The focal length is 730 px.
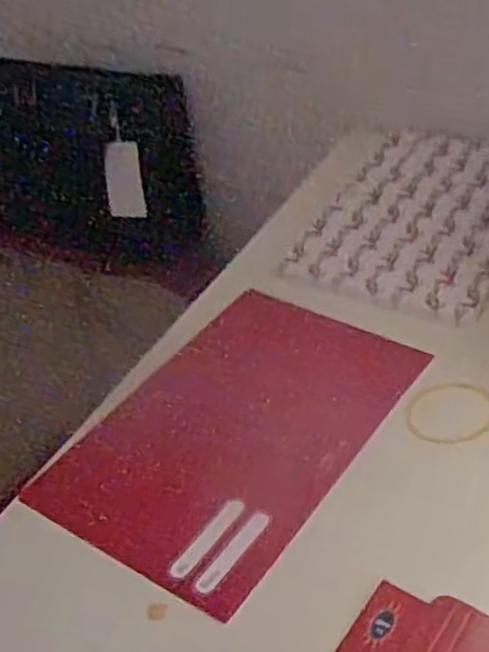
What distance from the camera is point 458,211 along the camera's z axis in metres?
0.675

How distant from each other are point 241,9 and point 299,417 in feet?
1.363

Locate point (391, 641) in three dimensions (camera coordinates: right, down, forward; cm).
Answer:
(7.9, 17.0, 36.7)

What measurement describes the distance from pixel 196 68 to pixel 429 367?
378 mm

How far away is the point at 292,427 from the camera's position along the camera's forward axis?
49.3 cm

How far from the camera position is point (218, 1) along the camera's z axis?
0.718 metres

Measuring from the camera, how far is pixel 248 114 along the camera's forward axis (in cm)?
78.2

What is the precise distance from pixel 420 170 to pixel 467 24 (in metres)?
0.148

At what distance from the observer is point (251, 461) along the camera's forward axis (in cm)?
47.4

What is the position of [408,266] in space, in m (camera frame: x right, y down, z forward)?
(0.137, -0.046, 0.617)

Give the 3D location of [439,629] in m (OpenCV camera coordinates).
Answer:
(0.107, 0.166, 0.372)

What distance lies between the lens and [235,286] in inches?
24.41

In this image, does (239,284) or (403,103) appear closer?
(239,284)

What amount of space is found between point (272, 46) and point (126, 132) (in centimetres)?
16.8

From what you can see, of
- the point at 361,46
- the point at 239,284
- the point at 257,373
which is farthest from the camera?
the point at 361,46

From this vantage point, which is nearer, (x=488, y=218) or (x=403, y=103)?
(x=488, y=218)

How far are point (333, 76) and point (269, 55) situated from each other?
7.1 centimetres

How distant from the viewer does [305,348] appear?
54.1 cm

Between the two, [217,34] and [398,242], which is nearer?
[398,242]

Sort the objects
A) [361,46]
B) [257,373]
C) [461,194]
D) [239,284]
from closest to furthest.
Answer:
[257,373] < [239,284] < [461,194] < [361,46]

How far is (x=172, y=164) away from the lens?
0.762 meters

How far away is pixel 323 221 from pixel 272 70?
7.05 inches

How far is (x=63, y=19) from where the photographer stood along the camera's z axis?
61.6 cm
